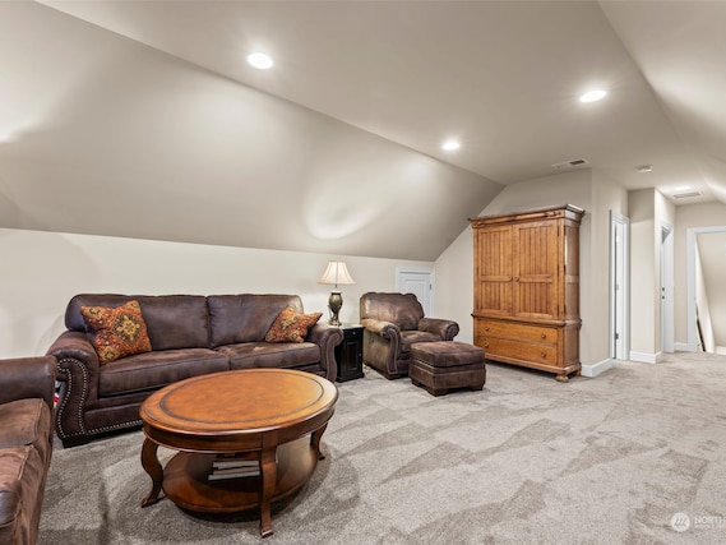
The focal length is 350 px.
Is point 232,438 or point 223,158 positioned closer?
point 232,438

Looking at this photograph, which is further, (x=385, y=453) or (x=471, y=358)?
(x=471, y=358)

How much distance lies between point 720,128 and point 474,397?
2.91 metres

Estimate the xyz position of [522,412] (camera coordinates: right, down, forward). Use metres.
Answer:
(1.34, 1.18, 2.99)

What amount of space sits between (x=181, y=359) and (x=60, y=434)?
0.81 m

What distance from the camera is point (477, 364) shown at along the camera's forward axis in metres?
3.55

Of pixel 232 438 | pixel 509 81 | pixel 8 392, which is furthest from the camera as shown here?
pixel 509 81

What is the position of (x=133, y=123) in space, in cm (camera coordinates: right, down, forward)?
(-168, -109, 256)

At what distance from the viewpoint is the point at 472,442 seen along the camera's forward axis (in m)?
2.42

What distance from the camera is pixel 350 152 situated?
3.53 m

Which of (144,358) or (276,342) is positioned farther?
(276,342)

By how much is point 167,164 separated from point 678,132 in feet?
14.8

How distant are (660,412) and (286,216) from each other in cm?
392

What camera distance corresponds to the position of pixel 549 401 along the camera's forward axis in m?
3.29

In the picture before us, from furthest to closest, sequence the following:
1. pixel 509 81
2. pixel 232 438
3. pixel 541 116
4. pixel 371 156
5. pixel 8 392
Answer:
1. pixel 371 156
2. pixel 541 116
3. pixel 509 81
4. pixel 8 392
5. pixel 232 438

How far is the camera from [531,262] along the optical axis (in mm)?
4257

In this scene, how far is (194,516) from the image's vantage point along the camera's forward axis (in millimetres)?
1631

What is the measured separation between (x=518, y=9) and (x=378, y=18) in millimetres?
712

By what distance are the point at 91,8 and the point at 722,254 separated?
31.3 feet

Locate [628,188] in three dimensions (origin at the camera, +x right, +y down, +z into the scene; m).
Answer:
(3.86, -1.22, 5.21)

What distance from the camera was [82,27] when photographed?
1995 mm

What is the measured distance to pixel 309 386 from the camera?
6.80 ft

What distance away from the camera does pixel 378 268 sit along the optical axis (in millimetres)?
5196
